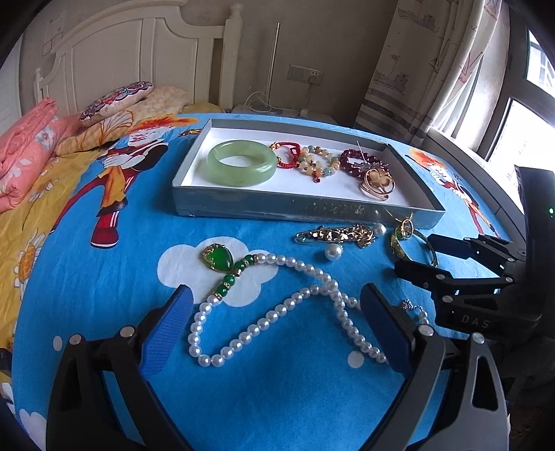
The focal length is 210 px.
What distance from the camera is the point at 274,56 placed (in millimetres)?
748

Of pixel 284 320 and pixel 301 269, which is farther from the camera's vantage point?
pixel 301 269

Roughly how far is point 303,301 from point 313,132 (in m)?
0.253

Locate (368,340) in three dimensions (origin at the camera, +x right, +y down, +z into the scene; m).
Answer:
(0.063, 0.078, 0.124)

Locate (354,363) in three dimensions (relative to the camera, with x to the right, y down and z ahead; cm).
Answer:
(5.0, 8.8, 11.2)

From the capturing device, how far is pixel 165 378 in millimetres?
89

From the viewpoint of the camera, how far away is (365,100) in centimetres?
77.1

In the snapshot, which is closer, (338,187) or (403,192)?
(338,187)

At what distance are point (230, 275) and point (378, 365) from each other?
4.77 inches

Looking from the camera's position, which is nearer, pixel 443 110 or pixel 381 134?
pixel 443 110

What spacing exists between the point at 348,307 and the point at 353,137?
27.0 cm

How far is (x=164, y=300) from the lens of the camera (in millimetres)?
124

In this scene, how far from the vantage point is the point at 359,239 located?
7.19 inches

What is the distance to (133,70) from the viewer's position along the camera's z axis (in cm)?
69.1

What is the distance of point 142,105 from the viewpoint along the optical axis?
0.617 meters

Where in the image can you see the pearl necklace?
(278, 312)

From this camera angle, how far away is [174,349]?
10.3 centimetres

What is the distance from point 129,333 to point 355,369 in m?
0.128
